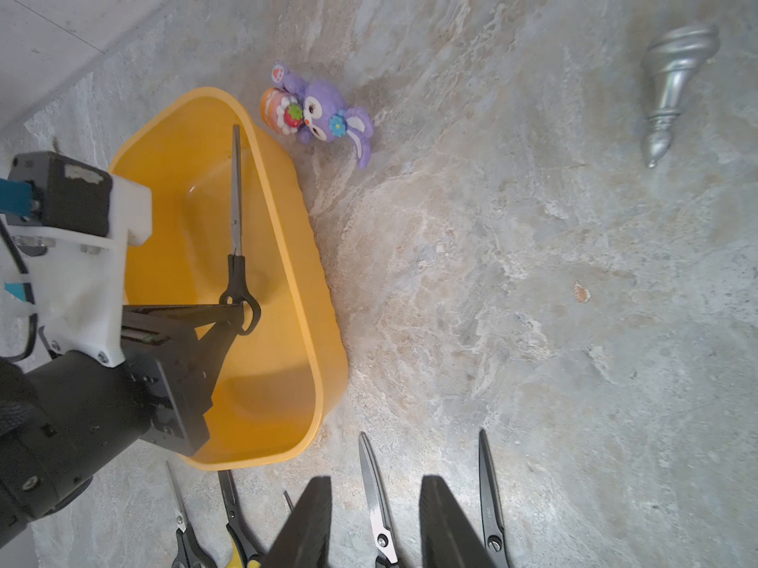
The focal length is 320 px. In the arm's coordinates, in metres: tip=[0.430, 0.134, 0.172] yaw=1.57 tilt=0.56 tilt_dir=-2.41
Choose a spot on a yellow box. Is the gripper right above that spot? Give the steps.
Yellow box: at (322, 309)
Going straight down, the gripper lands at: (459, 365)
Offset right in the image ≈ -0.100 m
Offset up in the image ≈ 0.036 m
Image right, in the arm's axes = (cos(yaw), sin(yaw)) = (cos(1.57), sin(1.57)) = (0.001, 1.000)
Image up, in the arm's axes = (-sin(yaw), cos(yaw)) = (-1.000, 0.001)
Move = offset right · image right + offset up · image up = -0.100 · (0.001, 1.000) + 0.036 · (-1.000, 0.001) = (-0.036, -0.100) m
Goal = tip + move = (0.430, 0.134) + (-0.036, -0.100) = (0.394, 0.034) m
Distance to move = √((-0.036)² + (-0.100)²) = 0.106 m
Lined up (within 0.02 m)? 0.106 ≥ 0.02, so no
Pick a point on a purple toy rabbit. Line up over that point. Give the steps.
Purple toy rabbit: at (327, 115)
Going straight down, the gripper lands at: (459, 365)
Offset right in the image ≈ -0.089 m
Offset up in the image ≈ 0.165 m
Image right, in the arm's axes = (cos(yaw), sin(yaw)) = (cos(1.57), sin(1.57)) = (0.001, 1.000)
Image up, in the arm's axes = (-sin(yaw), cos(yaw)) = (-1.000, 0.001)
Move = offset right · image right + offset up · image up = -0.089 · (0.001, 1.000) + 0.165 · (-1.000, 0.001) = (-0.165, -0.089) m
Goal = tip + move = (0.430, 0.134) + (-0.165, -0.089) = (0.265, 0.045) m
Distance to move = √((-0.165)² + (-0.089)²) = 0.187 m
Lined up to begin with (within 0.02 m)? 0.187 ≥ 0.02, so no
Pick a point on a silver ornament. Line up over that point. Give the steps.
Silver ornament: at (677, 80)
Going straight down, the gripper lands at: (459, 365)
Offset right in the image ≈ 0.109 m
Offset up in the image ≈ 0.154 m
Image right, in the arm's axes = (cos(yaw), sin(yaw)) = (cos(1.57), sin(1.57)) = (0.001, 1.000)
Image up, in the arm's axes = (-sin(yaw), cos(yaw)) = (-1.000, 0.001)
Move = offset right · image right + offset up · image up = 0.109 · (0.001, 1.000) + 0.154 · (-1.000, 0.001) = (-0.154, 0.109) m
Goal = tip + move = (0.430, 0.134) + (-0.154, 0.109) = (0.276, 0.243) m
Distance to move = √((-0.154)² + 0.109²) = 0.189 m
Lined up to begin with (within 0.02 m)? 0.189 ≥ 0.02, so no
